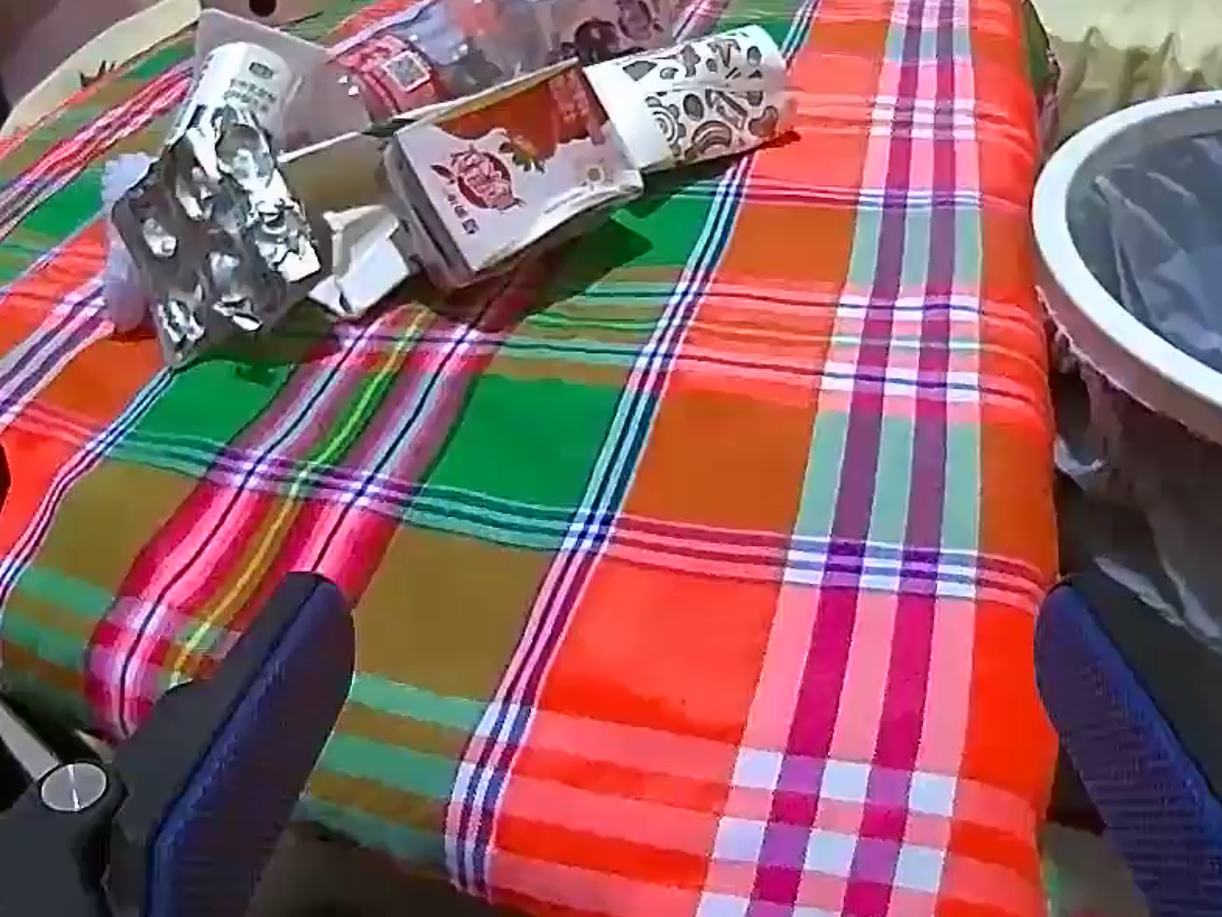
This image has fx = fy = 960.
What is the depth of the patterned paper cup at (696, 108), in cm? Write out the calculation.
Actual size ≈ 4.7 cm
Opposite edges: (680, 43), (710, 161)
Size in the image = sqrt((710 - 680)^2 + (161 - 43)^2) = 122 px
Depth = focal length * actual size / size in the image = 960 * 4.7 / 122 = 37.0 cm
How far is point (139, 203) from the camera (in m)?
0.283
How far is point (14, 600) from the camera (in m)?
0.209
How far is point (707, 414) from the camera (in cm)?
24.9
